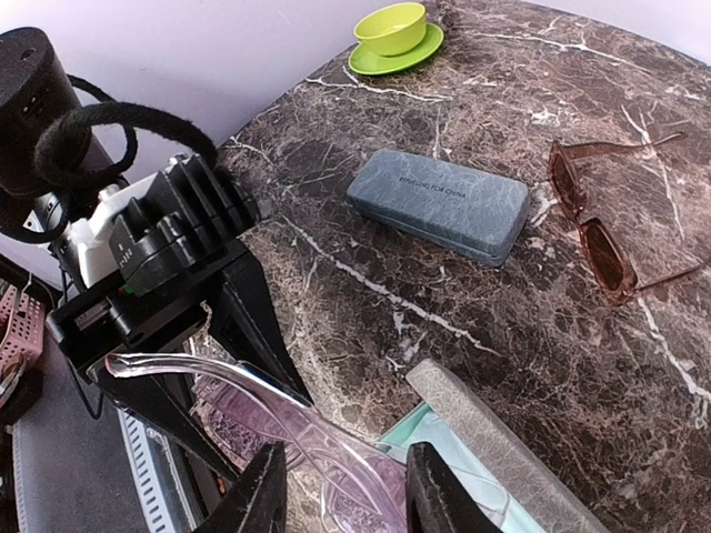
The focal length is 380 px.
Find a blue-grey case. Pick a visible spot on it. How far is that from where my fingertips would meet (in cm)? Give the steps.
Where the fingertips would meet: pixel (346, 460), depth ≈ 9.4 cm
Blue-grey case: pixel (468, 210), depth ≈ 28.7 cm
Forward = object depth - fingertip depth = 28.7 - 9.4 = 19.3 cm
Right of the fingertips ≈ 9.7 cm
Down from the fingertips ≈ -9.7 cm
Straight-line distance = sqrt(forward^2 + right^2 + down^2) = sqrt(19.3^2 + 9.7^2 + (-9.7)^2) = 23.7 cm
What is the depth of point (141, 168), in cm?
58.0
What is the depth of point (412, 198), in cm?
31.8
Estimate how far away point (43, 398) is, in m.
0.483
